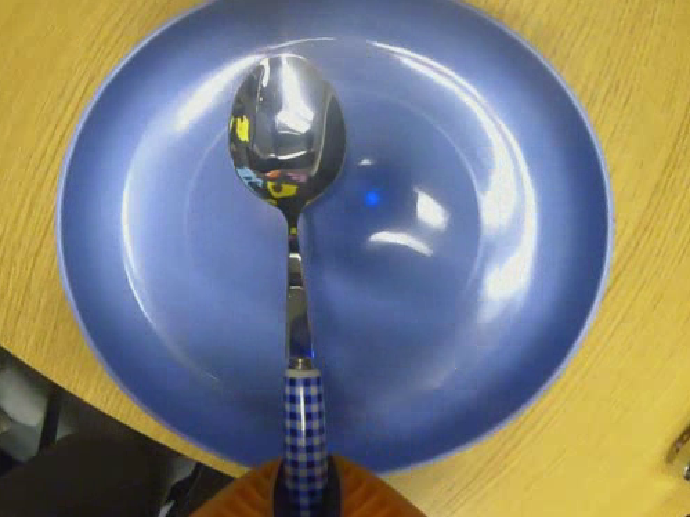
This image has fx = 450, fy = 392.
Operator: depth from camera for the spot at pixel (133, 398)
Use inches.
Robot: 5.7
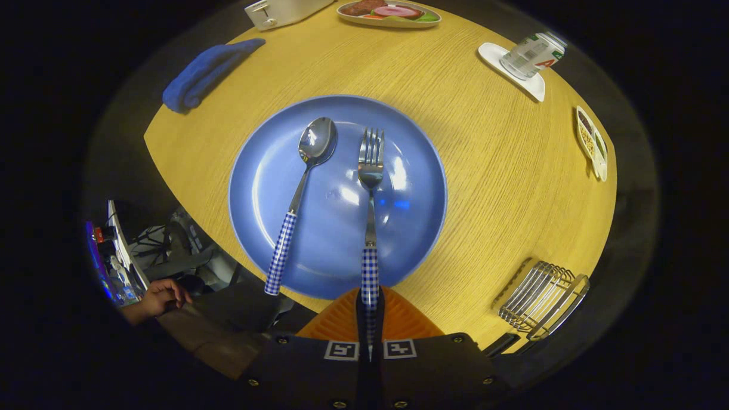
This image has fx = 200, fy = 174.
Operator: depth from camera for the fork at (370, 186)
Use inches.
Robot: 6.6
